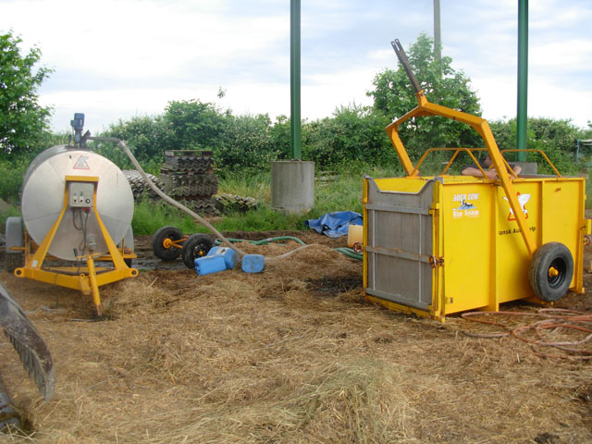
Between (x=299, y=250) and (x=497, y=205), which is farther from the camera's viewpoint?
(x=299, y=250)

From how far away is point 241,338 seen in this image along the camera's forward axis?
5.83 m

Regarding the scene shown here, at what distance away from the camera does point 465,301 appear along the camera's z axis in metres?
6.52

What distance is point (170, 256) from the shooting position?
10.5 metres

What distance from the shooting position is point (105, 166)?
25.9 ft

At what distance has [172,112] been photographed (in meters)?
23.2

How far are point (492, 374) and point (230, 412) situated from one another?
2217 millimetres

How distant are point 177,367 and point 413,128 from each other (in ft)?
69.8

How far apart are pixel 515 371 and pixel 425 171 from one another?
735 inches

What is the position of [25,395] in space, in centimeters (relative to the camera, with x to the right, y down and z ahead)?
(-199, 127, 429)

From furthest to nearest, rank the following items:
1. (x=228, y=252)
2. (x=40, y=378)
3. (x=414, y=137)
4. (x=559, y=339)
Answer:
(x=414, y=137) → (x=228, y=252) → (x=559, y=339) → (x=40, y=378)

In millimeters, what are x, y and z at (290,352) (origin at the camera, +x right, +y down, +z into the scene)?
(-47, 1208, 5395)

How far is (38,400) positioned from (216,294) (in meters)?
3.49

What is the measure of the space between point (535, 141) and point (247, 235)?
16.7m

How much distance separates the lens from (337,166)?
2364 centimetres

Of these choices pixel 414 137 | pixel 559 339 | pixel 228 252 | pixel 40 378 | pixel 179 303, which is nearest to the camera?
pixel 40 378

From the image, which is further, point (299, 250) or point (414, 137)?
point (414, 137)

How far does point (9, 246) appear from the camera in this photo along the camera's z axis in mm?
8562

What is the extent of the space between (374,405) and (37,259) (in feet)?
17.5

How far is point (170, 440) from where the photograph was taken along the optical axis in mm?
3697

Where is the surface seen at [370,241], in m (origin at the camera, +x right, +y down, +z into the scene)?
(0.91, 0.24, 7.14)

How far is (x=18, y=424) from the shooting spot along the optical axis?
12.5ft

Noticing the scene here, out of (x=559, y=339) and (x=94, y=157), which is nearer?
(x=559, y=339)
